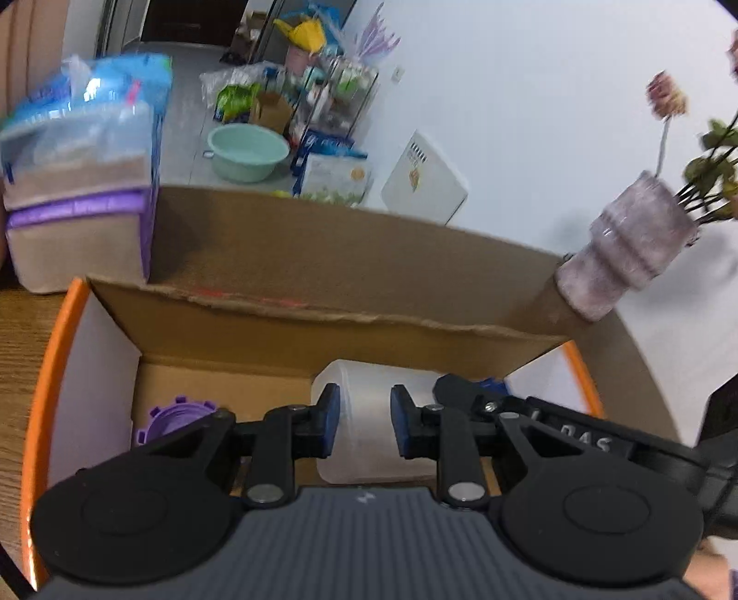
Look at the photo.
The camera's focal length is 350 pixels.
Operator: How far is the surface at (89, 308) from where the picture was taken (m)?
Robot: roughly 0.115 metres
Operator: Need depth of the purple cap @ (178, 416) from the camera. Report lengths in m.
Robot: roughly 0.146 metres
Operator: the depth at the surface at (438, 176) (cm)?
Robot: roughly 111.1 centimetres
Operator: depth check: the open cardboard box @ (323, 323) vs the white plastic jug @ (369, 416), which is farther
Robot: the open cardboard box
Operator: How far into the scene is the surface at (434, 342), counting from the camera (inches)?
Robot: roughly 8.3 inches
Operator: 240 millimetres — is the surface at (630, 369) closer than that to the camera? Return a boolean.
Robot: false
